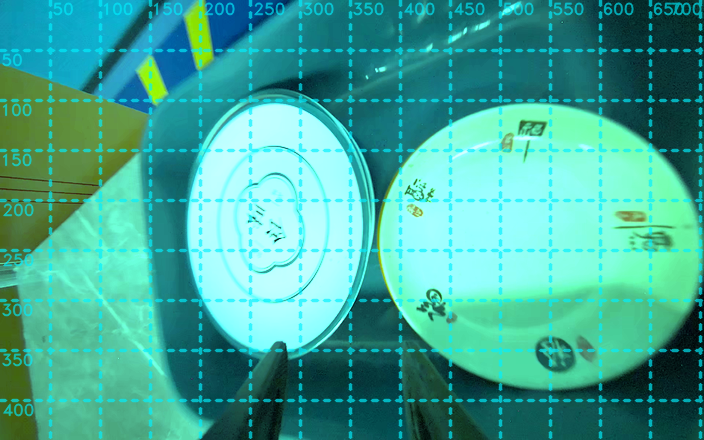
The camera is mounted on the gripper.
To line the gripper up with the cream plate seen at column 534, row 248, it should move 0.119m right and 0.001m up.
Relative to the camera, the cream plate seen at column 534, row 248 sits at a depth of 0.151m.
